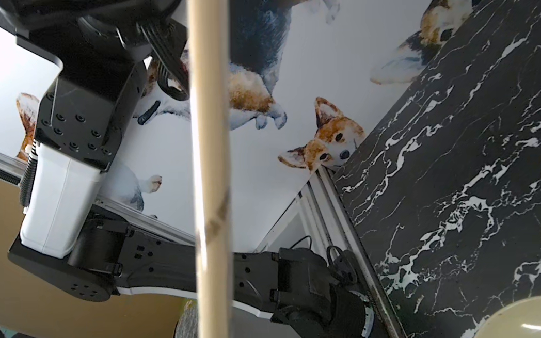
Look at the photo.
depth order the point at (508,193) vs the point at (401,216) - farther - the point at (401,216)
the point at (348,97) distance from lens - 0.664 m
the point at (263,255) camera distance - 0.430 m
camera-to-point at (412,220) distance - 0.494 m
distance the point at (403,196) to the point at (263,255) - 0.224 m
